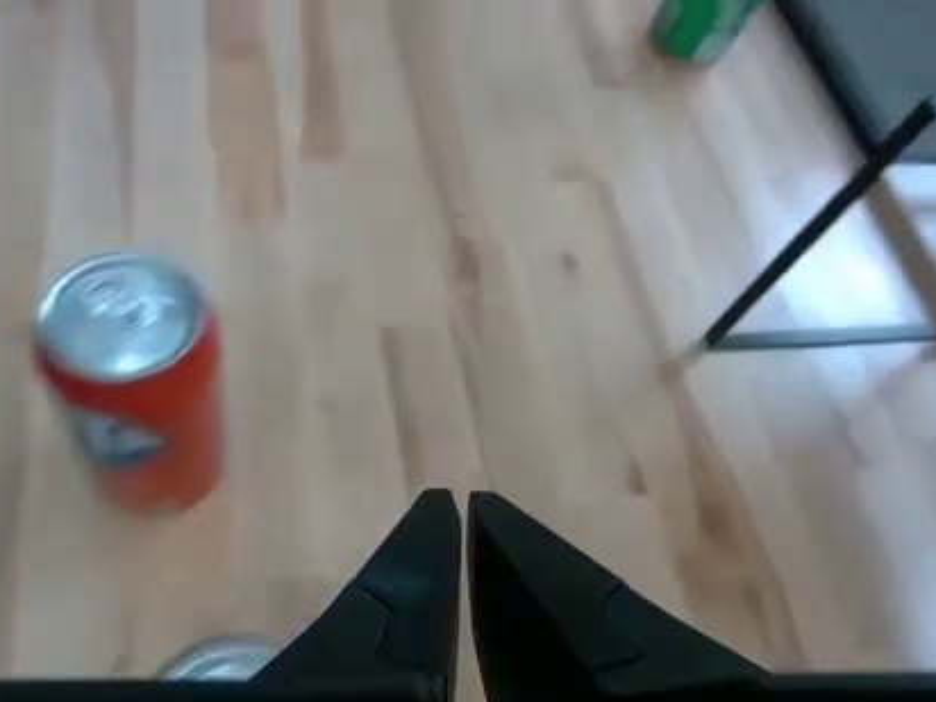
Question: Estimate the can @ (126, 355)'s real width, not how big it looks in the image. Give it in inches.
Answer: I'd say 2.2 in.

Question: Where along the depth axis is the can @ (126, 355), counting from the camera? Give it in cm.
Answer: Maybe 24.4 cm.

